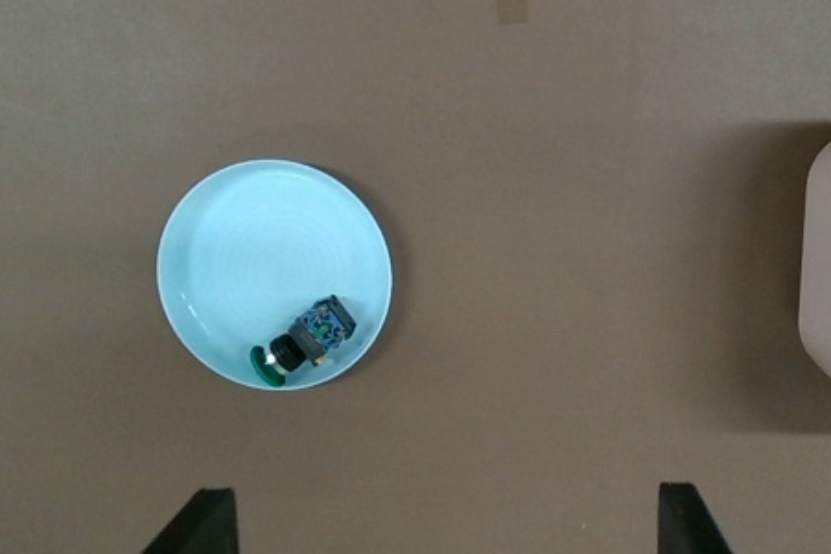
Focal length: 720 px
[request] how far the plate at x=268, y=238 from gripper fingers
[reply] 0.446 meters
